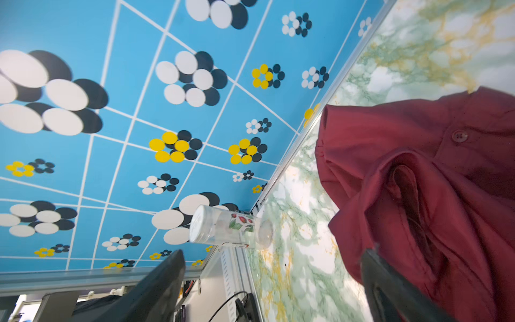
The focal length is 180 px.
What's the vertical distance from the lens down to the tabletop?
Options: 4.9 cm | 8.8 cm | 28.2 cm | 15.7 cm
28.2 cm
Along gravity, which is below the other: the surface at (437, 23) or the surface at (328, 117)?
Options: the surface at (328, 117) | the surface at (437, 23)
the surface at (437, 23)
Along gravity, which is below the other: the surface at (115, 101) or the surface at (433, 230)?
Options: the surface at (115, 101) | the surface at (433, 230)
the surface at (433, 230)
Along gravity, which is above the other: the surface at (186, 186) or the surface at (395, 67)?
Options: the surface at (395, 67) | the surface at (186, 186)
the surface at (186, 186)
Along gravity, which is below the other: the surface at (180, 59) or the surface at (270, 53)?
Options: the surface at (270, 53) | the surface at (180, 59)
the surface at (270, 53)
